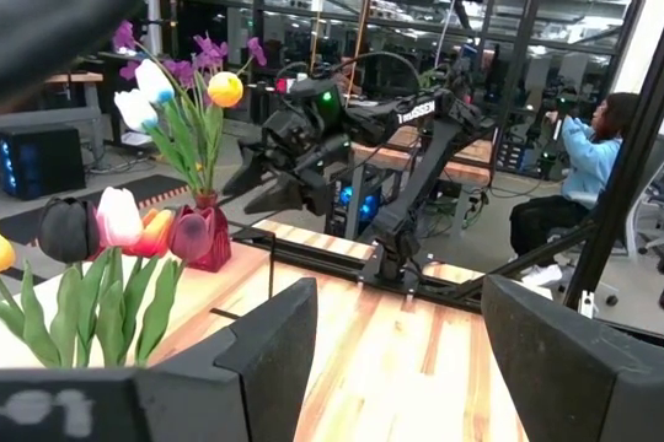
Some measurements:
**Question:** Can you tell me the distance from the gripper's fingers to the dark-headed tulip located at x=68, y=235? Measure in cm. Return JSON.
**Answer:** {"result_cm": 27.2}

